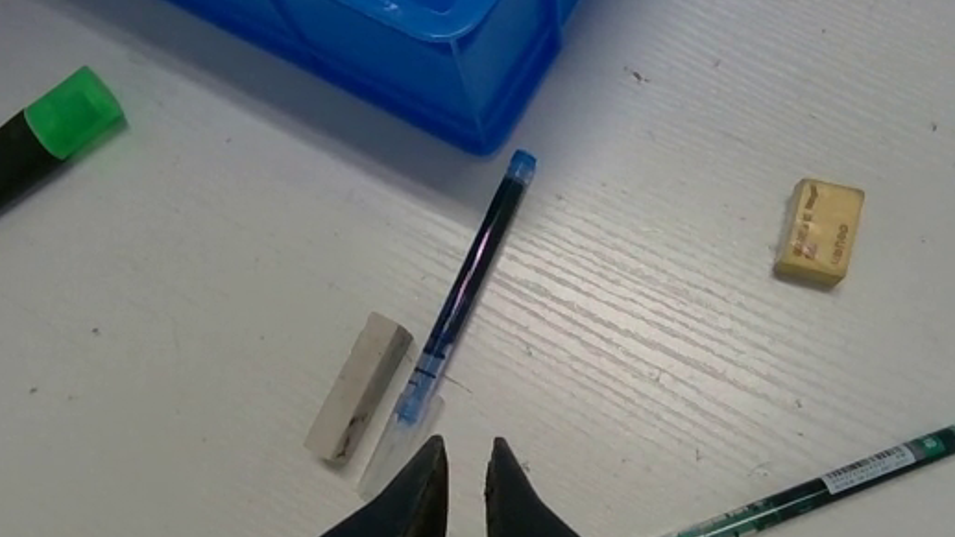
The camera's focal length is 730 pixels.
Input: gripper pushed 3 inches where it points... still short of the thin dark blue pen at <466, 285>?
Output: yep
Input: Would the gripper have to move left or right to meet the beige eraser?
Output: right
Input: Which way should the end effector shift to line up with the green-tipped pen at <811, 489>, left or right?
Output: right
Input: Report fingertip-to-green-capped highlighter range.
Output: 10.5 inches
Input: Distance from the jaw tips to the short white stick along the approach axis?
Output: 2.9 inches
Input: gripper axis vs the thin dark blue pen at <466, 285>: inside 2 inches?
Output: nope
